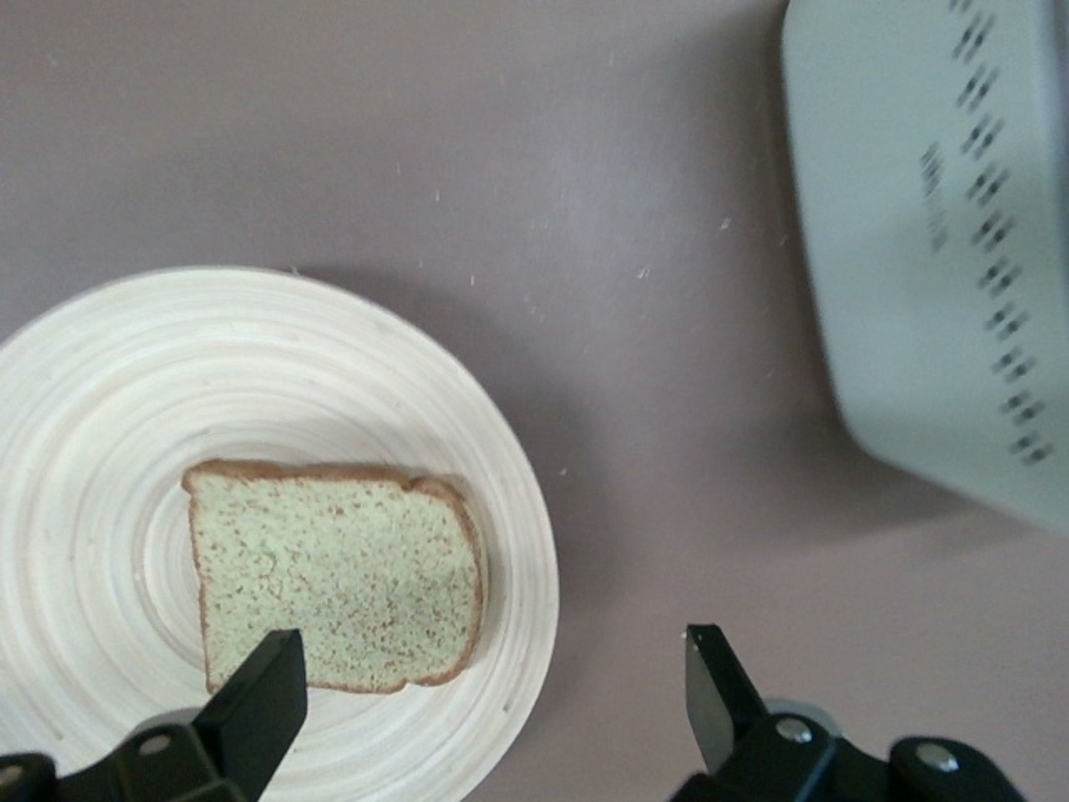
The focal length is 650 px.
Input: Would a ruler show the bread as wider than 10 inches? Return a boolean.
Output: False
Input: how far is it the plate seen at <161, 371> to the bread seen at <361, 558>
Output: 5.0 inches.
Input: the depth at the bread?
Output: 12.1 inches.
